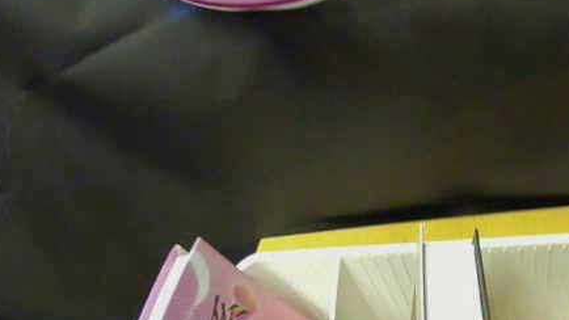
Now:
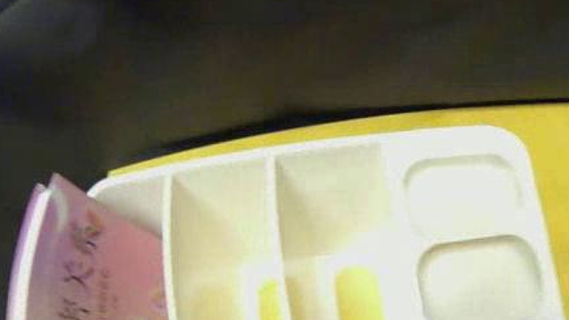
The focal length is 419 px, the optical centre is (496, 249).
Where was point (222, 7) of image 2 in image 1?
[389, 55]
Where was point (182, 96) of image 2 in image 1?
[338, 161]
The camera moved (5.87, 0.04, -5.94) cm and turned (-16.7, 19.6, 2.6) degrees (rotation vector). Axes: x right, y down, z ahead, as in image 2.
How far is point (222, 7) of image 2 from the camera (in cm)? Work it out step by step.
Match in image 1: (389, 55)
Lens distortion: too large to triangulate
Depth ≈ 23.7 cm
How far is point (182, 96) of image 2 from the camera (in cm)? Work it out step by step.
Match in image 1: (338, 161)
Lens distortion: too large to triangulate
Depth ≈ 32.4 cm
